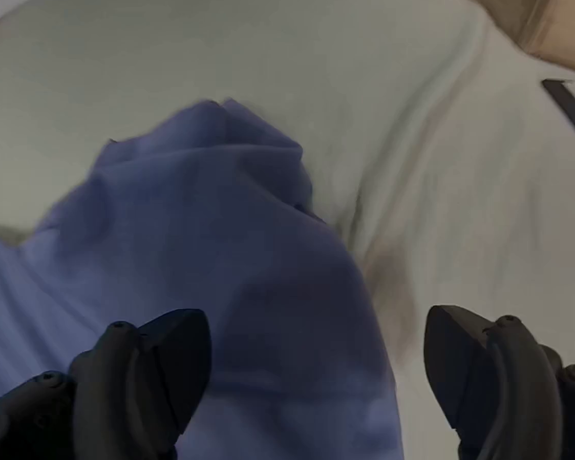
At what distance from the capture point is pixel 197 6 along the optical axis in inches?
9.35

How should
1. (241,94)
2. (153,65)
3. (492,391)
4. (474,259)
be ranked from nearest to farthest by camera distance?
(492,391), (474,259), (241,94), (153,65)

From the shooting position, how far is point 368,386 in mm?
147

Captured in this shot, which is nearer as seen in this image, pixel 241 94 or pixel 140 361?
pixel 140 361

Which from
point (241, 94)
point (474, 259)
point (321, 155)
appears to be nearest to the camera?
point (474, 259)

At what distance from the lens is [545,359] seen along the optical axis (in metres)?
0.07

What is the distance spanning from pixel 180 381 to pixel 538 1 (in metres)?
0.41

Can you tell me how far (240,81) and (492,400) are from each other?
221 mm

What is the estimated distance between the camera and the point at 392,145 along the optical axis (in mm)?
156

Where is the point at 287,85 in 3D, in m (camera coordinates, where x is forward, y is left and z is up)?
(0.180, 0.001, 0.096)

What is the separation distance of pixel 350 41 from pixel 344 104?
0.252 ft

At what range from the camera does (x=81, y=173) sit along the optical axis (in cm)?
16.6

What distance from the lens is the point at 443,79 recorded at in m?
0.17

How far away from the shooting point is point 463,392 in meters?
0.09

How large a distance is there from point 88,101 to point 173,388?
0.22m

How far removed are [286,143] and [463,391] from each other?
151 mm

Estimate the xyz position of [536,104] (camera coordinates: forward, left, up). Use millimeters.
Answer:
(166, -207, 97)

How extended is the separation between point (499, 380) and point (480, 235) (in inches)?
3.36

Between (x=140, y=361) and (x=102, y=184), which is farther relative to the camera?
(x=102, y=184)

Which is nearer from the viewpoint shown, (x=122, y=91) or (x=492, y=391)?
(x=492, y=391)

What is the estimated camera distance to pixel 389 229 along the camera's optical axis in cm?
13.8

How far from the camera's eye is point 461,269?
128 millimetres

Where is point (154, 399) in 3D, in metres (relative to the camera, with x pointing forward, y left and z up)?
(0.089, 0.048, -0.062)
